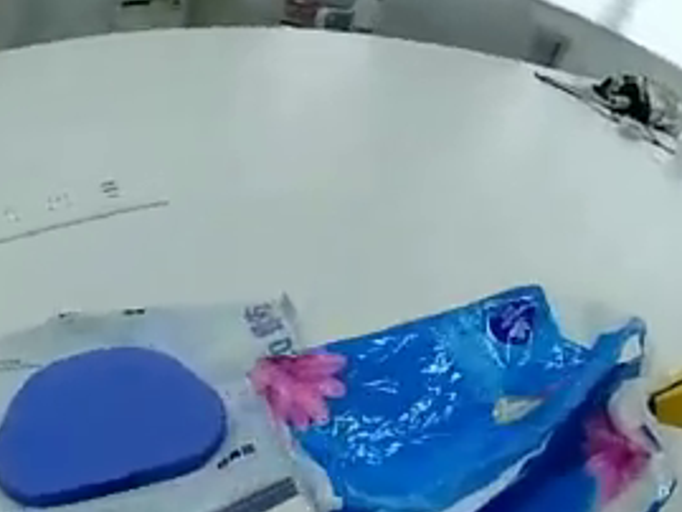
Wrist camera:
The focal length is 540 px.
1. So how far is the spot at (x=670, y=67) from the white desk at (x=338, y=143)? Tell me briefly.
Close to 78.2 inches.
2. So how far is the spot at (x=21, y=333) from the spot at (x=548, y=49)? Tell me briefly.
Close to 100.9 inches.
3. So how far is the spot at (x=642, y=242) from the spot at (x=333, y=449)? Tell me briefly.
Close to 20.7 inches.
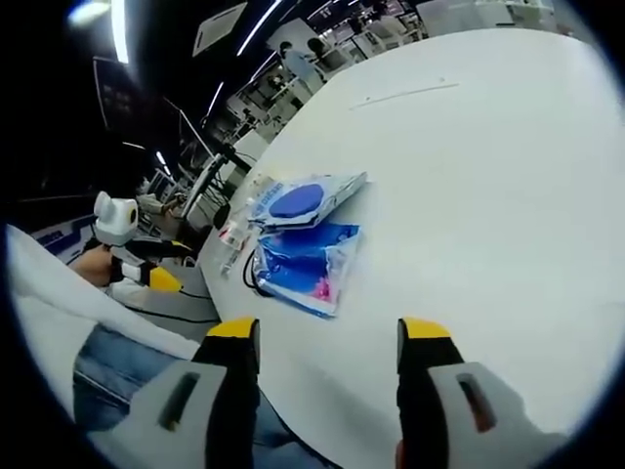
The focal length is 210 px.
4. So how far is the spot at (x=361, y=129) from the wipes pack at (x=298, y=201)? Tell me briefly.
Close to 8.0 inches.
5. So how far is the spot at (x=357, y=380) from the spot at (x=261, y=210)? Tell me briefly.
Close to 12.3 inches.
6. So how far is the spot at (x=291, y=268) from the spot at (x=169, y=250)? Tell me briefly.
Close to 9.9 inches.
